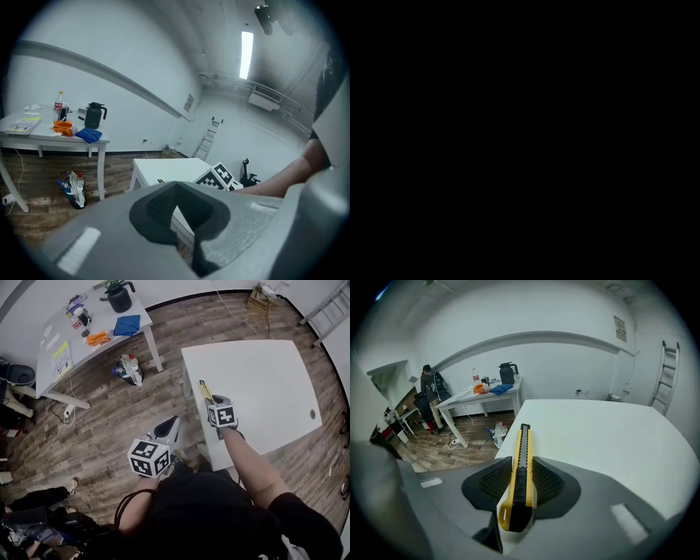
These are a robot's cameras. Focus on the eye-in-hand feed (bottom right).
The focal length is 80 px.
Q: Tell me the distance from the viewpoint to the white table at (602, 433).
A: 6 inches
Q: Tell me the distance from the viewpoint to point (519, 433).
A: 6 inches
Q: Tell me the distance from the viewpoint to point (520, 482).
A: 4 inches
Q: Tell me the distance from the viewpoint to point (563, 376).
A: 49 inches
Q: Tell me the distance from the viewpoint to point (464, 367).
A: 45 inches
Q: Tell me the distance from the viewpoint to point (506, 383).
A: 30 inches
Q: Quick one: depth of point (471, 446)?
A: 44 inches
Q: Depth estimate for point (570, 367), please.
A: 46 inches
